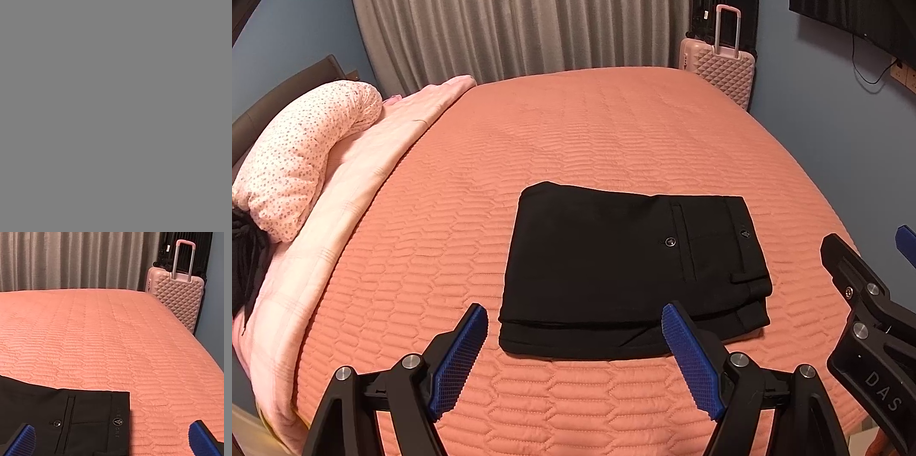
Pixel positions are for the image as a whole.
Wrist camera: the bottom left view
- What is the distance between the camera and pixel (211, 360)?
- Approximately 0.62 meters.
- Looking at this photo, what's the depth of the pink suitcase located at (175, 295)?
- Approximately 1.41 meters.
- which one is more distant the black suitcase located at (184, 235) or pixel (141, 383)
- The black suitcase located at (184, 235).
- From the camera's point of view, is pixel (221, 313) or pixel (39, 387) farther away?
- Pixel (221, 313).
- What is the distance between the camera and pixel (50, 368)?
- Approximately 0.52 meters.
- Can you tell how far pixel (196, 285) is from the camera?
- Approximately 1.38 meters.
